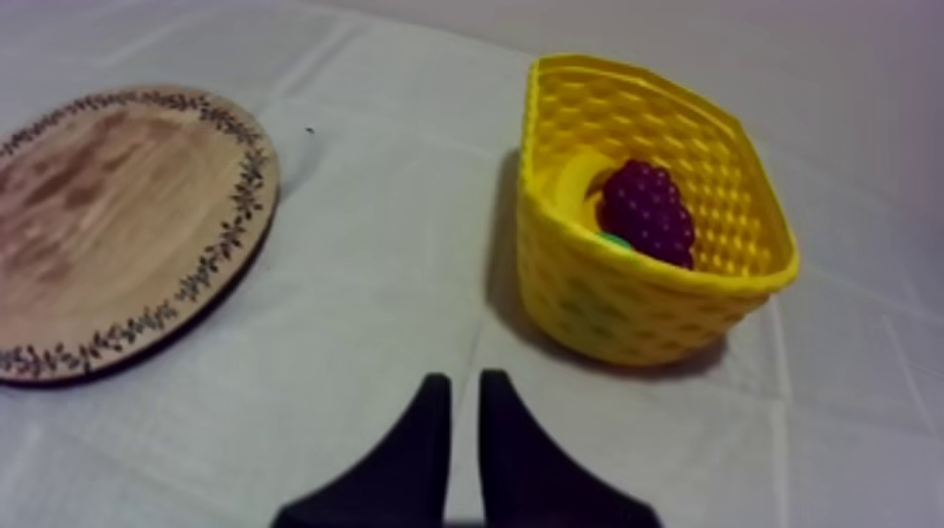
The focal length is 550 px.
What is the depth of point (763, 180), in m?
0.35
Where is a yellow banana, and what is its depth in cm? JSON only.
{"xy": [576, 183], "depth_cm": 42.3}
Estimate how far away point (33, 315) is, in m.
0.26
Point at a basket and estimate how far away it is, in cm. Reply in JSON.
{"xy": [620, 302], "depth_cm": 28.1}
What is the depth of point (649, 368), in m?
0.34
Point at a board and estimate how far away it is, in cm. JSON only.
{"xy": [111, 211], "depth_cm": 32.6}
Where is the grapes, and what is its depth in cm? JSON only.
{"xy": [648, 208], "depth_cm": 38.7}
